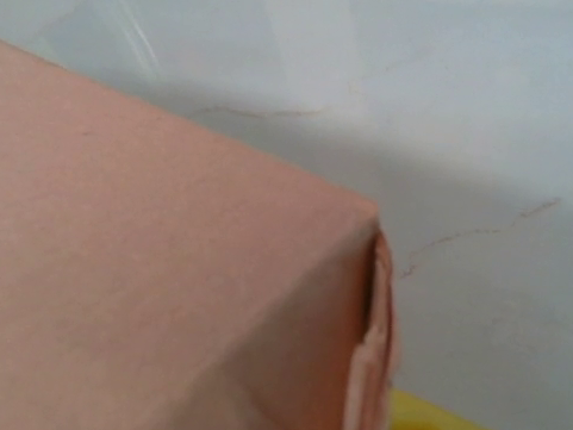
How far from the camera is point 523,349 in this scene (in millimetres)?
157

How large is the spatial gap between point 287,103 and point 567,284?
166 millimetres

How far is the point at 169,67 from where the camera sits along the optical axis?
1.033ft

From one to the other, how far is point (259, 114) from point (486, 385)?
0.18 meters

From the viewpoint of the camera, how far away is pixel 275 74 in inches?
11.06

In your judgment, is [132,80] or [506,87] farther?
[132,80]

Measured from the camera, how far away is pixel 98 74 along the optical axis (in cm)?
33.3

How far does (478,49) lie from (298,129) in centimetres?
10.6

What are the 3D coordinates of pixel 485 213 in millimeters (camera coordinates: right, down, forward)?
(82, 0, 191)

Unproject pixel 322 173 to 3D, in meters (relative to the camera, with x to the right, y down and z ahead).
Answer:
(0.017, -0.020, 0.227)

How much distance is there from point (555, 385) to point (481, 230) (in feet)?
0.21

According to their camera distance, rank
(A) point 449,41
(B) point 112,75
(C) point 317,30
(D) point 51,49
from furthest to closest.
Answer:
(D) point 51,49 → (B) point 112,75 → (C) point 317,30 → (A) point 449,41

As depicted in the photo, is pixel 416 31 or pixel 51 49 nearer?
pixel 416 31

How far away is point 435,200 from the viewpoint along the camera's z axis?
0.20 meters

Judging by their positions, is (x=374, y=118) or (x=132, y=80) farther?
(x=132, y=80)

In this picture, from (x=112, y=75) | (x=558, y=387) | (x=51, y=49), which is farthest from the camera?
(x=51, y=49)

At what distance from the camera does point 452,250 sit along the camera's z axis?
0.19 m

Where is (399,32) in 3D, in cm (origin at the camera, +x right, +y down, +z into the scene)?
(6.6, -10.7, 27.5)

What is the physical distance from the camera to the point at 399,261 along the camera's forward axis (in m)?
0.19

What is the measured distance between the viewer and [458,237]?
188 mm

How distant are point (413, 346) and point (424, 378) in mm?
12

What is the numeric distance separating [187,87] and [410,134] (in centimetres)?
14.6

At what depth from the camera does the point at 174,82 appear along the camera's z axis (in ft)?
0.99
